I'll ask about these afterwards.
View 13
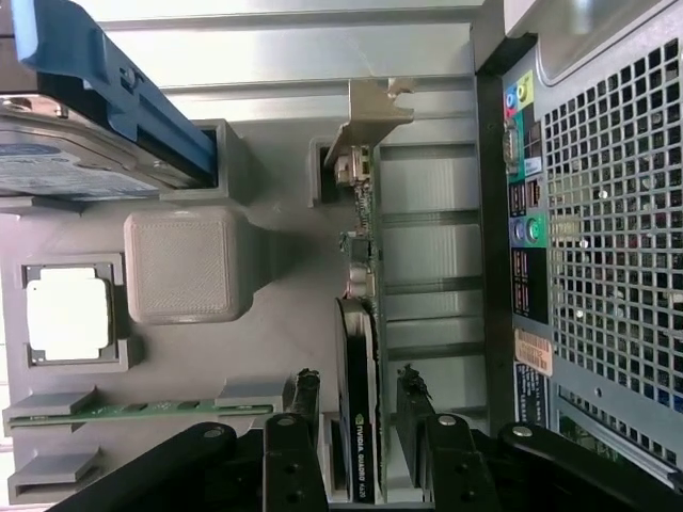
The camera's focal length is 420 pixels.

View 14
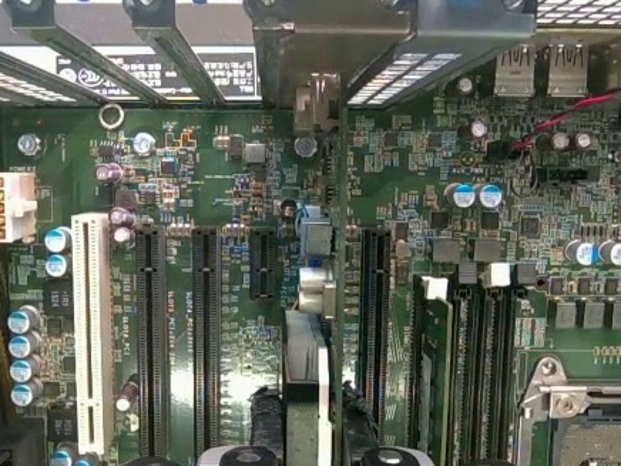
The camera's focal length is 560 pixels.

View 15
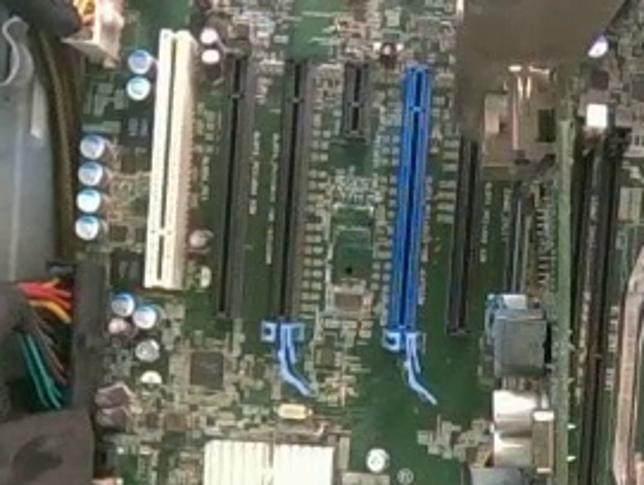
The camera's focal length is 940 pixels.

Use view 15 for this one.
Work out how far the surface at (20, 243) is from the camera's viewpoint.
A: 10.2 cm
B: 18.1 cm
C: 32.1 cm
C
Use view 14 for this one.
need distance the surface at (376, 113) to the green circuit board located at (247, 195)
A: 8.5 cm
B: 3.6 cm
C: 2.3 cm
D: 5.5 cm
D
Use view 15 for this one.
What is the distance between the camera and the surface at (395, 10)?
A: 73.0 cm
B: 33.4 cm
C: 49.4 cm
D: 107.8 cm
B
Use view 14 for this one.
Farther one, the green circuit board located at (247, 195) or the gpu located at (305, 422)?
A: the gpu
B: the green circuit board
B
